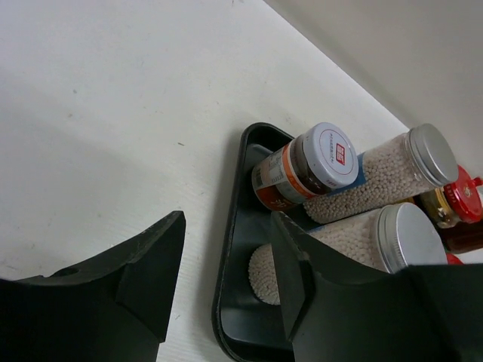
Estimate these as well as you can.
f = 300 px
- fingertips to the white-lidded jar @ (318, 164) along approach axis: 9 cm
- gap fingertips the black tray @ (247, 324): 16 cm
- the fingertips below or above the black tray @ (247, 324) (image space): above
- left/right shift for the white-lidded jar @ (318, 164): right by 7 cm
